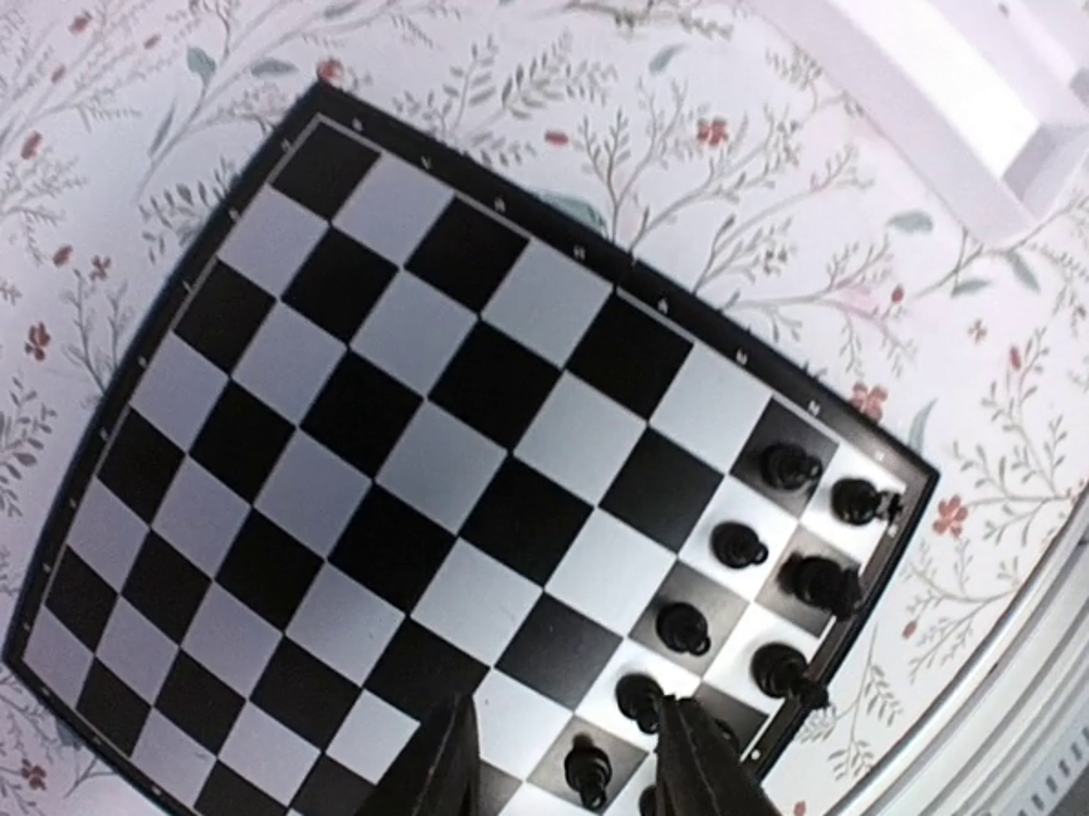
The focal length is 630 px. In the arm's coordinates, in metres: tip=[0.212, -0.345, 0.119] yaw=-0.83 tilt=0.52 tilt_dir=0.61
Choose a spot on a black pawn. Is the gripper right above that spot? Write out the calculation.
Black pawn: pixel (684, 635)
Where the gripper would land: (545, 592)
Error right in the picture ≈ 0.044 m
Error up in the picture ≈ -0.014 m
Picture right, in the arm's axes = (cos(yaw), sin(yaw)) = (cos(-0.83), sin(-0.83)) = (0.675, -0.738)
Picture up, in the arm's axes = (-sin(yaw), cos(yaw)) = (0.738, 0.675)
Move = error right × picture right + error up × picture up = 0.044 × (0.675, -0.738) + (-0.014) × (0.738, 0.675) = (0.019, -0.042) m
Goal = tip + move = (0.212, -0.345) + (0.019, -0.042) = (0.231, -0.387) m
Length of the move = √(0.019² + (-0.042)²) = 0.046 m
Lined up (within 0.02 m)? 0.046 ≥ 0.02, so no
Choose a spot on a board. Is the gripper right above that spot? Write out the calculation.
Board: pixel (415, 453)
Where the gripper would land: (545, 592)
Error right in the picture ≈ -0.042 m
Error up in the picture ≈ 0.043 m
Picture right, in the arm's axes = (cos(yaw), sin(yaw)) = (cos(-0.83), sin(-0.83)) = (0.675, -0.738)
Picture up, in the arm's axes = (-sin(yaw), cos(yaw)) = (0.738, 0.675)
Move = error right × picture right + error up × picture up = -0.042 × (0.675, -0.738) + 0.043 × (0.738, 0.675) = (0.003, 0.060) m
Goal = tip + move = (0.212, -0.345) + (0.003, 0.060) = (0.215, -0.285) m
Length of the move = √(0.003² + 0.060²) = 0.060 m
Lined up (within 0.02 m)? 0.060 ≥ 0.02, so no
